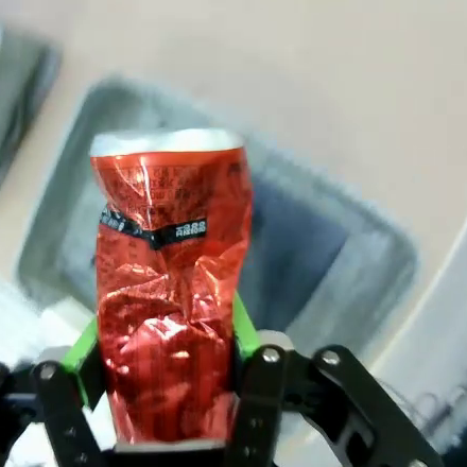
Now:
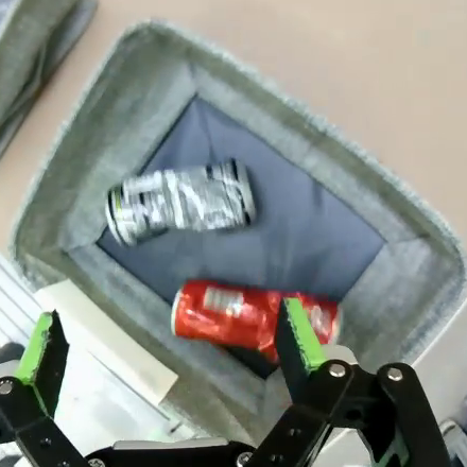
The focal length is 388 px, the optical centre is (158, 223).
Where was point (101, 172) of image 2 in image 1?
[86, 204]
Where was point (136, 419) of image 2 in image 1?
hidden
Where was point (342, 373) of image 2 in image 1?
[275, 357]
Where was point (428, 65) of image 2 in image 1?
[376, 65]
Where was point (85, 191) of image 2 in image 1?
[75, 220]
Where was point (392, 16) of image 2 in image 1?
[338, 23]
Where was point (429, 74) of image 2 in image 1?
[377, 74]
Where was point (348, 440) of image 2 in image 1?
hidden
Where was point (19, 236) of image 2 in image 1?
[22, 268]
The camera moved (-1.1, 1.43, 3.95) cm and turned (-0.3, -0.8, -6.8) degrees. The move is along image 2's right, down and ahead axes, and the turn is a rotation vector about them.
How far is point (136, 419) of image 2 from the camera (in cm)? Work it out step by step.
Match in image 1: hidden, so can't triangulate
Depth by eye ≈ 51.6 cm
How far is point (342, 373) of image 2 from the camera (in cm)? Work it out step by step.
Match in image 1: (275, 357)
Lens distortion: too large to triangulate
Depth by eye ≈ 9.2 cm
